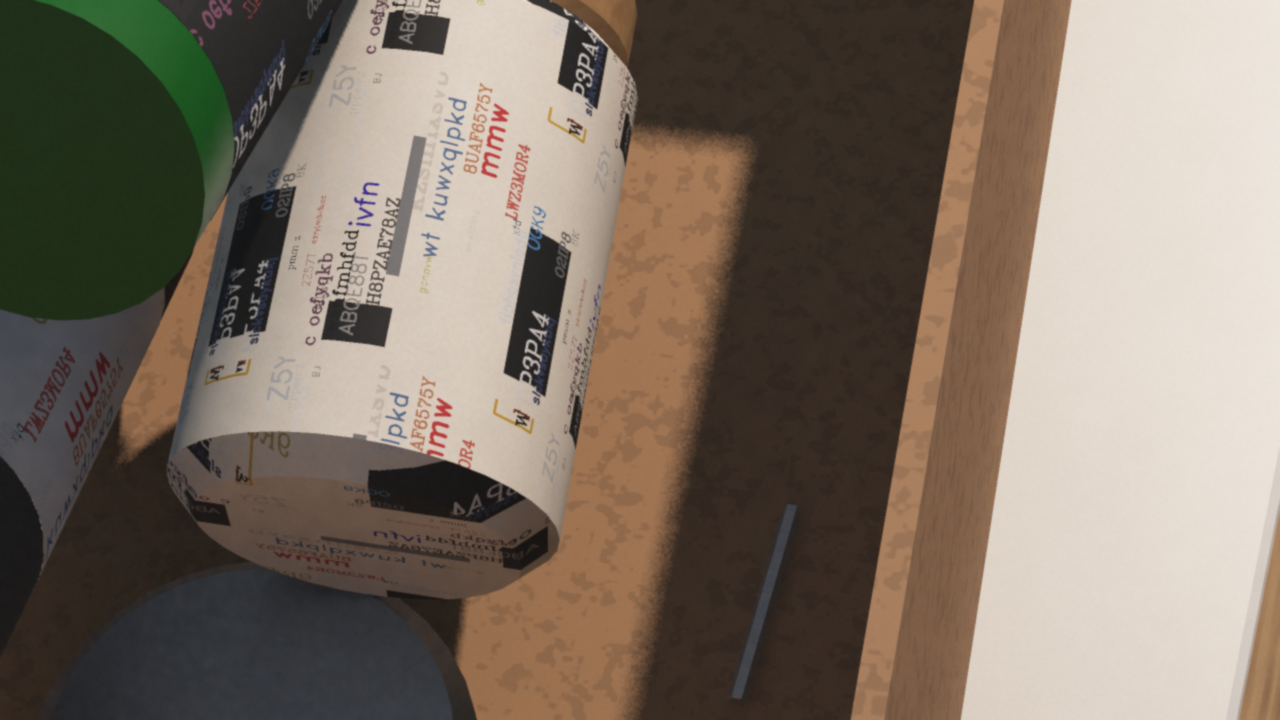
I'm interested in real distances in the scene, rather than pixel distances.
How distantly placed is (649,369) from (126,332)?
11.7cm

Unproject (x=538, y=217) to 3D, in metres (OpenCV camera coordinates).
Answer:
(-0.018, -0.026, 0.660)

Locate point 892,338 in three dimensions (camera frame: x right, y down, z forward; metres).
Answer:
(0.052, -0.004, 0.759)

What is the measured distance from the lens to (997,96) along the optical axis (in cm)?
60.6

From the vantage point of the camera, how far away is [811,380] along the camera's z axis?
755mm

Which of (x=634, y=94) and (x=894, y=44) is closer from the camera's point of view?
(x=634, y=94)

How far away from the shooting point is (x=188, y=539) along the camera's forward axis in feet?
2.44

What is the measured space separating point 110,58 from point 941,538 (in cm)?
15.6

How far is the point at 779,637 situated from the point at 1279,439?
11.1 cm

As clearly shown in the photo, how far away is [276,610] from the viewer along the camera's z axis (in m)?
0.69

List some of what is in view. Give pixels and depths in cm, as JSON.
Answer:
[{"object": "jar", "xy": [412, 298], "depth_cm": 64.4}]

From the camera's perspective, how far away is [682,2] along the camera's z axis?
81.1 cm

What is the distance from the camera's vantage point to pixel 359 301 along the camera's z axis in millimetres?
644

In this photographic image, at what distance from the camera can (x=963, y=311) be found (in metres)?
0.59

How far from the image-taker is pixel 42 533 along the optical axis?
661 mm

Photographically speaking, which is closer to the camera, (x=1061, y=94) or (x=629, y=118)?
(x=629, y=118)

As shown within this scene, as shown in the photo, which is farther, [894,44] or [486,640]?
[894,44]

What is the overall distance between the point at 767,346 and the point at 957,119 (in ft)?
0.60
